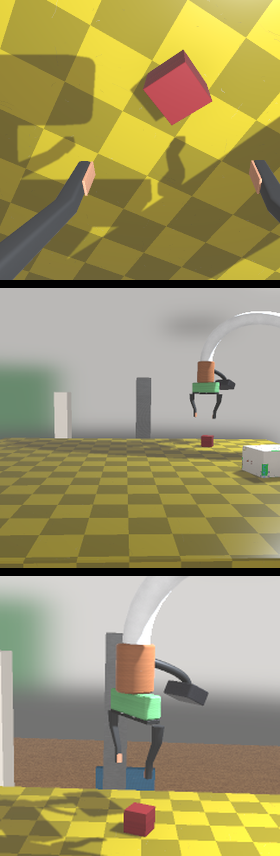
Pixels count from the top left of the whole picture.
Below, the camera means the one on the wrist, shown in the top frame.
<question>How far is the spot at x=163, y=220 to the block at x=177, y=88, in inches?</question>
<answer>My estimate is 7.5 in.</answer>
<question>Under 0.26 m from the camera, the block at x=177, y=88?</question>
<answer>yes</answer>
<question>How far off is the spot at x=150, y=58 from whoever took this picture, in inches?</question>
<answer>7.9 in.</answer>
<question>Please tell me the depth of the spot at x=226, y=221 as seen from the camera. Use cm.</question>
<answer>Roughly 30.2 cm.</answer>
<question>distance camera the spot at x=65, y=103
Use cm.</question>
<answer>Estimated at 23.6 cm.</answer>
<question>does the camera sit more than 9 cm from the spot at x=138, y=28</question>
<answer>yes</answer>
